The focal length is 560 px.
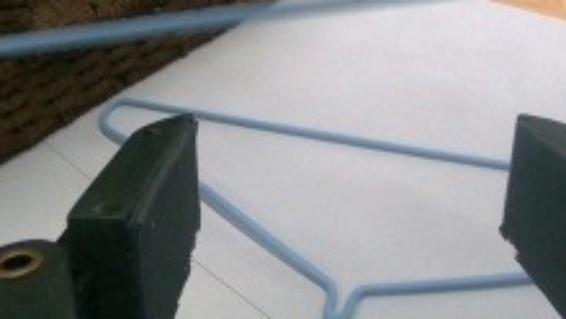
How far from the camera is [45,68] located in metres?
0.351

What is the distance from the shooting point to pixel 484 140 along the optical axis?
30.9cm

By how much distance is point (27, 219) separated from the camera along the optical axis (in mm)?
316

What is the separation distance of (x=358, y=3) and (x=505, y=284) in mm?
248

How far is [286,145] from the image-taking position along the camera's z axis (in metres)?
0.330

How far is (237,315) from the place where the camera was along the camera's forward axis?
0.833 ft

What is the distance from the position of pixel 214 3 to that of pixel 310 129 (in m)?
0.145

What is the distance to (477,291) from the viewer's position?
24.3cm

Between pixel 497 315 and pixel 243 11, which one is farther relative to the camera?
pixel 243 11

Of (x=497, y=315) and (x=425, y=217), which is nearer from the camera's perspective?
(x=497, y=315)

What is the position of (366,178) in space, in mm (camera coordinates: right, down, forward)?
(45, 10, 301)

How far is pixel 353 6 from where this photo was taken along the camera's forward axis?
41.5 centimetres

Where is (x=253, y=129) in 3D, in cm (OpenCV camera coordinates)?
(-1.8, -1.9, 34.4)

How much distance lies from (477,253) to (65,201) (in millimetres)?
222

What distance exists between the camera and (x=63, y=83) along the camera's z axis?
1.182ft

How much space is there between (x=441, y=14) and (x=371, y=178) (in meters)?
0.176

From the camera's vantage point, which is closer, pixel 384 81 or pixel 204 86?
pixel 384 81
